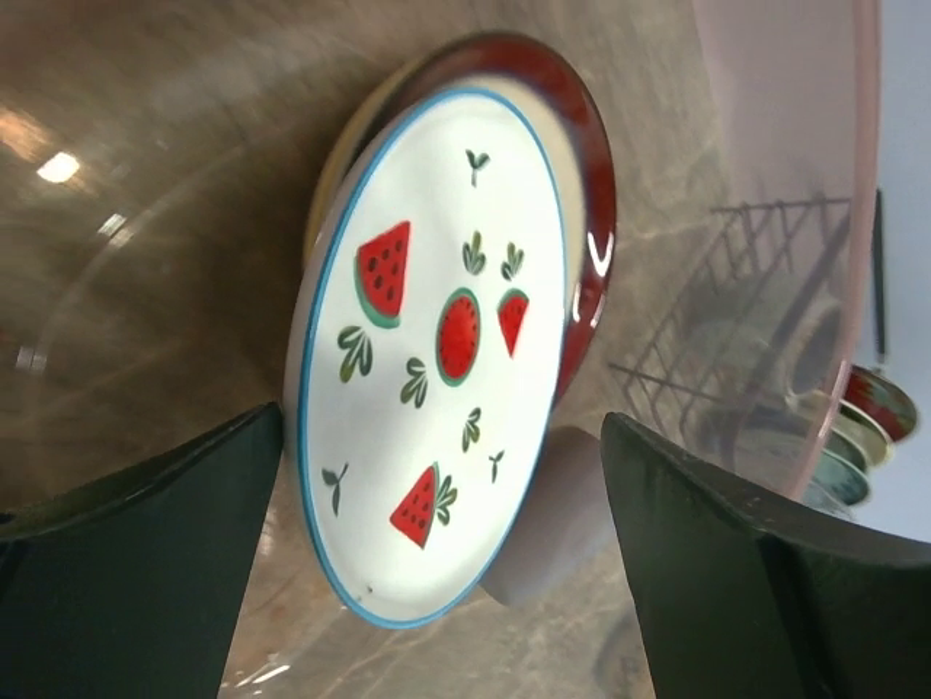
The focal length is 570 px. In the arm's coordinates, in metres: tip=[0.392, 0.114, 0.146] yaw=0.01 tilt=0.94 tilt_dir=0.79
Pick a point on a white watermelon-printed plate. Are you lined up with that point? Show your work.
White watermelon-printed plate: at (425, 350)
Where the gripper would land if lowered straight down: (356, 384)
Gap right in the picture ≈ 0.039 m
Gap up in the picture ≈ 0.001 m
Picture right, in the arm's axes = (cos(yaw), sin(yaw)) = (cos(0.01), sin(0.01)) = (1.000, 0.010)
Picture up, in the arm's axes = (-sin(yaw), cos(yaw)) = (-0.010, 1.000)
Move = gap right × picture right + gap up × picture up = 0.039 × (1.000, 0.010) + 0.001 × (-0.010, 1.000) = (0.039, 0.001) m
Target = tip + move = (0.392, 0.114) + (0.039, 0.001) = (0.431, 0.115) m
Length of the move = √(0.039² + 0.001²) = 0.039 m
Lined up (within 0.02 m)? 0.039 ≥ 0.02, so no
